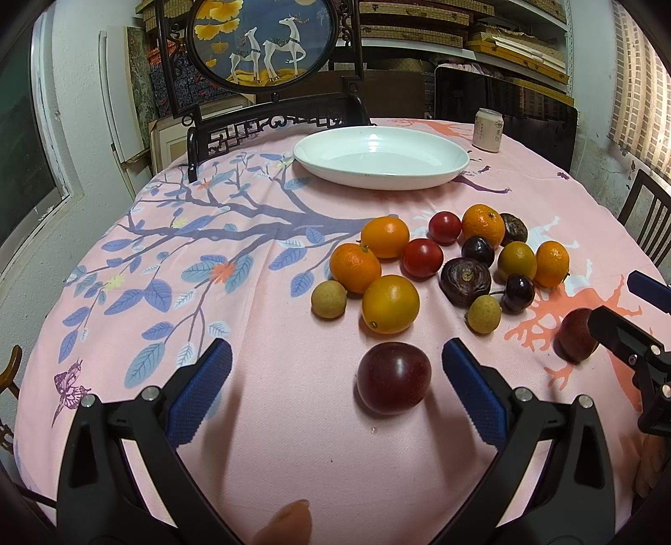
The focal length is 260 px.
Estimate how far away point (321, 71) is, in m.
0.98
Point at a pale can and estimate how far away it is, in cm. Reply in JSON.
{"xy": [487, 133], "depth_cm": 41.6}
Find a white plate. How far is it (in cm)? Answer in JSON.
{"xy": [369, 157], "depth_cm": 37.8}
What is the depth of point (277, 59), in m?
0.38
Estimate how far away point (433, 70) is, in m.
0.98
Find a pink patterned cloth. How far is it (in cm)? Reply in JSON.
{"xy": [227, 254], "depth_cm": 23.0}
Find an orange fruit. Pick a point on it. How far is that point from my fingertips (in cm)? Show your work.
Where the fingertips would meet: pixel (335, 333), depth ≈ 13.1 cm
Orange fruit: pixel (355, 267), depth ≈ 17.2 cm
Forward = object depth − fingertip depth = 17.2 − 13.1 = 4.1 cm
Right of the fingertips ≈ 1.3 cm
Down from the fingertips ≈ -3.4 cm
Total distance = √(forward² + right² + down²) = √(4.1² + 1.3² + (-3.4)²) = 5.5 cm
